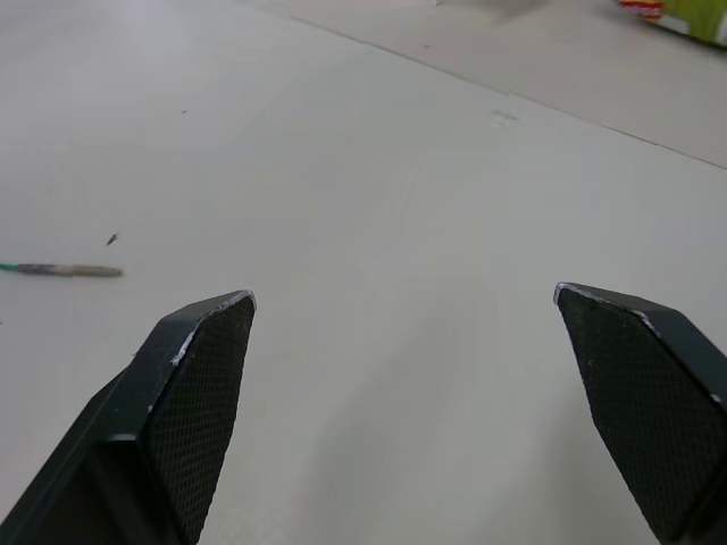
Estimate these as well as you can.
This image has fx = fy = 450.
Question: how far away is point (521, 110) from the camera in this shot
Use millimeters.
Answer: The depth is 264 millimeters.

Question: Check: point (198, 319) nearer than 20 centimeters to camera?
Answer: Yes

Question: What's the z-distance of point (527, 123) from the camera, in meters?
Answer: Point (527, 123) sits about 0.257 meters away.

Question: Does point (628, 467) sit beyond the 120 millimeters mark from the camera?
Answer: No

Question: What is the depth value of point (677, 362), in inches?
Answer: I'd say 2.5 inches.

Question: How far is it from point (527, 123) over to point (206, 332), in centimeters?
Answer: Roughly 24.0 centimeters.

